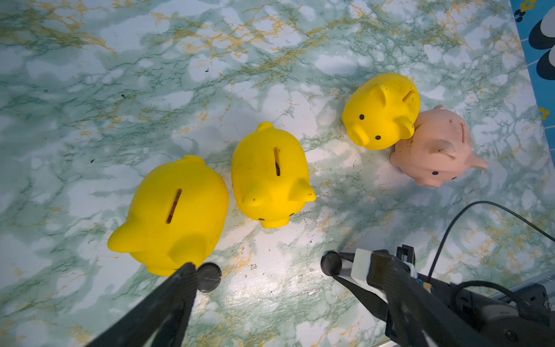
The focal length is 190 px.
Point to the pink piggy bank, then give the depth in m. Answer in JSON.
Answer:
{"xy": [438, 147], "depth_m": 0.275}

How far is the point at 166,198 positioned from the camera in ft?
0.608

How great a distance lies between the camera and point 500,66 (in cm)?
47.9

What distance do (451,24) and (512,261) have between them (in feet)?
1.679

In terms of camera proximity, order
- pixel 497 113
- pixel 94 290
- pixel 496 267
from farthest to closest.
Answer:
pixel 497 113
pixel 496 267
pixel 94 290

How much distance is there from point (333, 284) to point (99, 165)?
1.243 ft

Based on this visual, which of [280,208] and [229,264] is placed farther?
[229,264]

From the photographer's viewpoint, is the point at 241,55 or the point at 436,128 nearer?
the point at 436,128

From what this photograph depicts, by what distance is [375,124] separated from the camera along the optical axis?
273 mm

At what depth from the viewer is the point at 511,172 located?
0.443 metres

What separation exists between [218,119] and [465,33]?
1.965ft

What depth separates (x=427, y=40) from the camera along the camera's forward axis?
42.8 cm

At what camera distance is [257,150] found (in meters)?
0.212

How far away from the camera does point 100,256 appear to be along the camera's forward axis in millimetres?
249

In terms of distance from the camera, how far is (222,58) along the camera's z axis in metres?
0.317

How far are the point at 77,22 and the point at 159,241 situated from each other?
0.327 meters

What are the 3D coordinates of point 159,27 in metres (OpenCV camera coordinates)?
(-0.198, -0.197, 0.300)

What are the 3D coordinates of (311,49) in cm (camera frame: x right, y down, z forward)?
(4.6, -19.6, 35.7)
